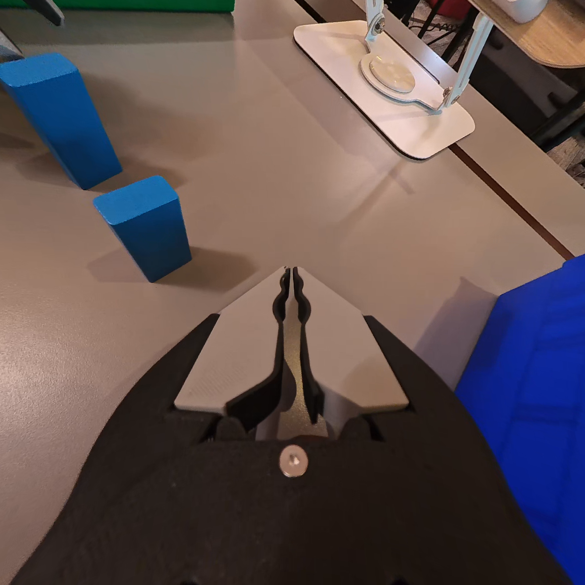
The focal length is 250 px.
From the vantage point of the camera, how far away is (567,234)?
0.974ft

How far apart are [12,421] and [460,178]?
1.334ft

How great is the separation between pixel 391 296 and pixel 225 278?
12.8cm

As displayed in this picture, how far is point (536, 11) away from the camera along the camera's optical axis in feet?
0.490

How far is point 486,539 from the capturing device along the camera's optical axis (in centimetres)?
4.0

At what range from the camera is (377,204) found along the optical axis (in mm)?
228

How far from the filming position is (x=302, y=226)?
7.74 inches

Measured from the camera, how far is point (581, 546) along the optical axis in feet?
0.243

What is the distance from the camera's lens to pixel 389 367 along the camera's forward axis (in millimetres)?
75

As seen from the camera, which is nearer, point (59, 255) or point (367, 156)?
point (59, 255)

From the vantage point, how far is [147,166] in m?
0.178

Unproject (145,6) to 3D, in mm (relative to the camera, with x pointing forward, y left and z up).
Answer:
(234, 140, 273)

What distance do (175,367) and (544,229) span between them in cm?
40.6

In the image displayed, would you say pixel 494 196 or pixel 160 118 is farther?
pixel 494 196

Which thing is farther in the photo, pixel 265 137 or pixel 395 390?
pixel 265 137

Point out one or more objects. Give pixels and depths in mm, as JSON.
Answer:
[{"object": "blue bin", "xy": [531, 395], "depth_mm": 124}, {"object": "pillars", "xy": [60, 117], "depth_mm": 127}]

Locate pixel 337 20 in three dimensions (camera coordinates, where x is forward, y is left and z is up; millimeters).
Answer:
(340, -62, 377)

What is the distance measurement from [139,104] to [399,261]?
249 mm
